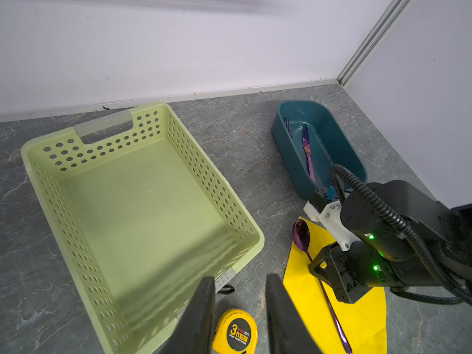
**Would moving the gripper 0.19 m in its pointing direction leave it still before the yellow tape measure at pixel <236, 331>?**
Nope

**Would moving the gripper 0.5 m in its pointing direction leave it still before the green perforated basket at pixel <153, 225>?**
Nope

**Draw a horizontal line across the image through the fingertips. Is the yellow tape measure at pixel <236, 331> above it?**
Nope.

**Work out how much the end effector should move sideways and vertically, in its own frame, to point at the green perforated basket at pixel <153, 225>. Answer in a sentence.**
The alignment correction needed for the green perforated basket at pixel <153, 225> in the tool frame is 5.4 in left and 5.3 in down.

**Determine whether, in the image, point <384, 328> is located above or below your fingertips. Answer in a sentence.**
In the image, point <384, 328> is below the fingertips.

